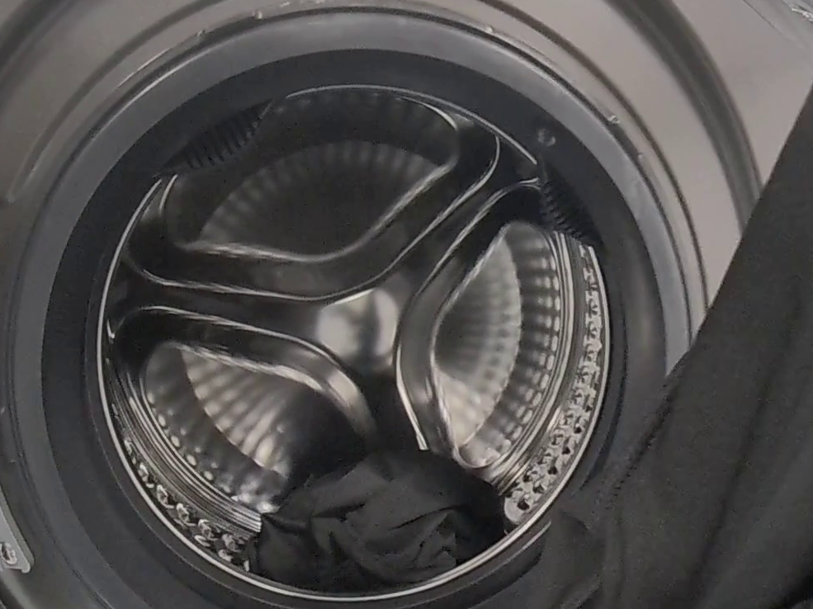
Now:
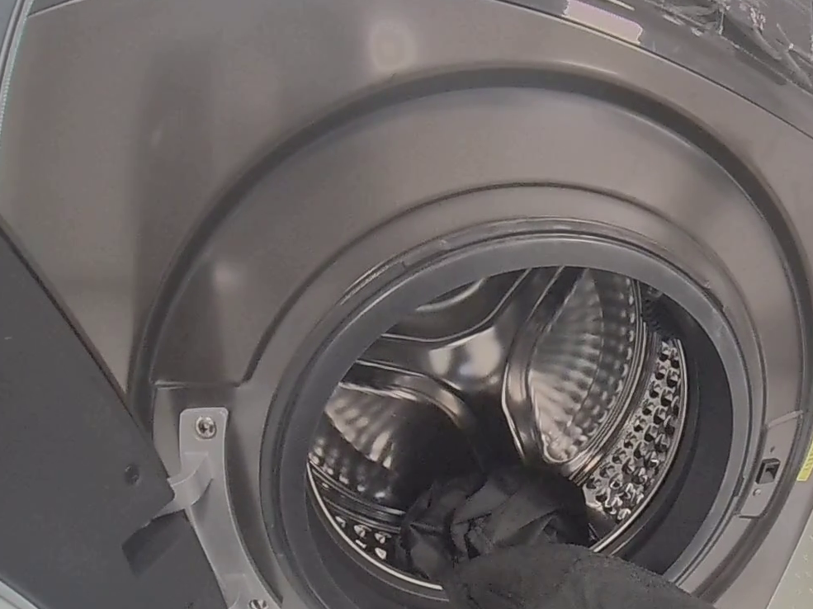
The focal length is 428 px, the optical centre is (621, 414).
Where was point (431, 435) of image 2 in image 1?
[318, 431]
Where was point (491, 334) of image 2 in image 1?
[387, 300]
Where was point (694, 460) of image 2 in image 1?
[623, 407]
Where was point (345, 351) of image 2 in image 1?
[116, 142]
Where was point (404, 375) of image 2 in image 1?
[284, 348]
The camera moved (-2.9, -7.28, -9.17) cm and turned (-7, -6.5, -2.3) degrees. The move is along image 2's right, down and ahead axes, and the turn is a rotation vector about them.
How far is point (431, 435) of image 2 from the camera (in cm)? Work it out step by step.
In image 1: (318, 431)
Lens distortion: too large to triangulate
Depth by eye ≈ 48.6 cm
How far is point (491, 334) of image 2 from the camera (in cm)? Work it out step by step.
In image 1: (387, 300)
Lens distortion: too large to triangulate
Depth by eye ≈ 46.9 cm
